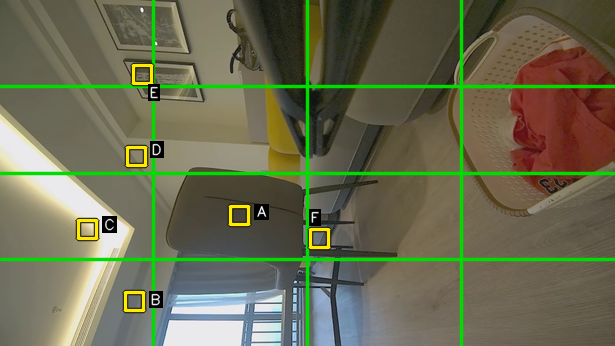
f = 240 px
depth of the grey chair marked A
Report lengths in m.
About 0.96 m.
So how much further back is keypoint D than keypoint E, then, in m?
About 0.45 m.
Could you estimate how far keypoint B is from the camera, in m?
About 2.90 m.
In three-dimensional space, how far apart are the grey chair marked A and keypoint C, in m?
About 2.17 m.
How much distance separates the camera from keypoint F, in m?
About 2.18 m.
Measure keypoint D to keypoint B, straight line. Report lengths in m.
About 1.83 m.
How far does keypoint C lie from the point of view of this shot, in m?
About 2.12 m.
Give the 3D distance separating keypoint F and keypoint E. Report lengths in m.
About 2.36 m.
